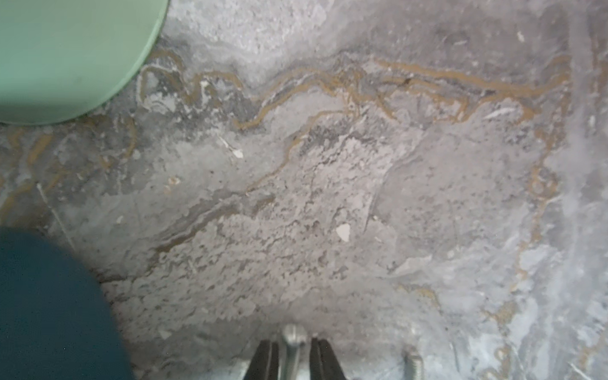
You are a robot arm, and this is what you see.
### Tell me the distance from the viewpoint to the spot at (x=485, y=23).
Roughly 10.0 centimeters.

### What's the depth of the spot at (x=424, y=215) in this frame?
10.4 centimeters, roughly.

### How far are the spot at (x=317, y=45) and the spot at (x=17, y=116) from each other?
Around 10.5 centimeters, point to point.

